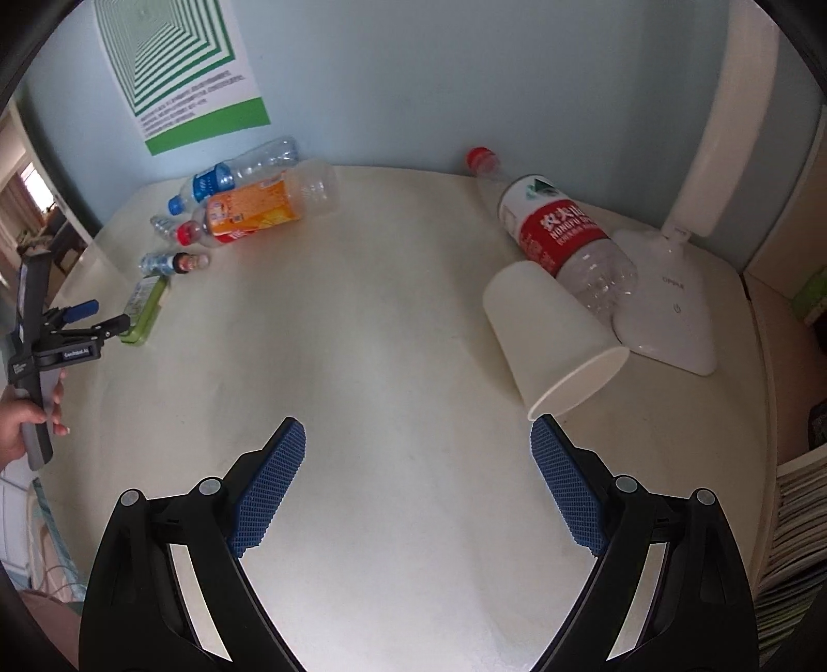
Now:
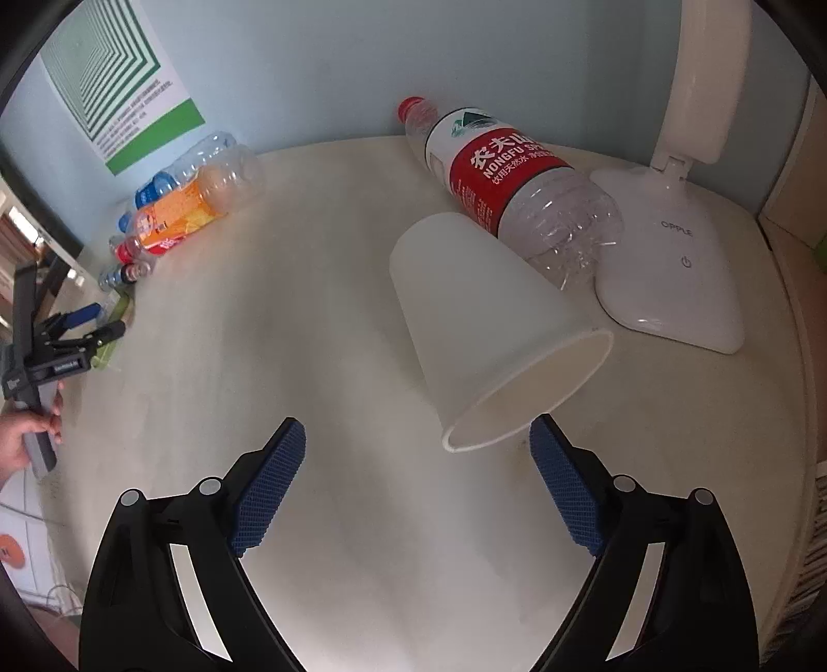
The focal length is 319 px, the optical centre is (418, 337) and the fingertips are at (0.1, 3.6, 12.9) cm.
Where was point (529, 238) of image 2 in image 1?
[576, 282]
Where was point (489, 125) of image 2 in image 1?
[554, 195]
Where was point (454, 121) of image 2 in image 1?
[526, 185]
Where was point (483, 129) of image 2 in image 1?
[550, 198]
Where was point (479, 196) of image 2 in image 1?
[545, 249]
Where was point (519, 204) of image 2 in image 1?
[574, 261]
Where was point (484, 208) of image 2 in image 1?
[548, 259]
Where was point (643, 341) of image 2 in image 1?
[641, 361]
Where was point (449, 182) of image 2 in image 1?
[519, 232]
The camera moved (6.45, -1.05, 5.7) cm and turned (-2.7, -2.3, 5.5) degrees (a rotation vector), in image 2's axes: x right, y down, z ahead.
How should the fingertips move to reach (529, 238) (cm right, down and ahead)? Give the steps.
Same point in image 1: (576, 282)
Lens distortion: too large to triangulate
Depth by eye ≈ 13.7 cm
Right of the camera ≈ 5.2 cm
Down from the camera ≈ -4.6 cm
Offset = (right, down, depth) - fingertips = (5.2, -4.6, 13.7) - (0.1, 3.6, 12.9) = (5.1, -8.2, 0.8) cm
Between the fingers? no
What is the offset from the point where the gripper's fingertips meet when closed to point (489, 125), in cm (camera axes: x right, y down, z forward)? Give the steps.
Same point in image 1: (554, 195)
Lens distortion: too large to triangulate
Depth by eye ≈ 15.8 cm
Right of the camera ≈ 4.3 cm
Down from the camera ≈ -12.9 cm
Offset = (right, down, depth) - fingertips = (4.3, -12.9, 15.8) - (0.1, 3.6, 12.9) = (4.2, -16.5, 2.9) cm
Between the fingers? no
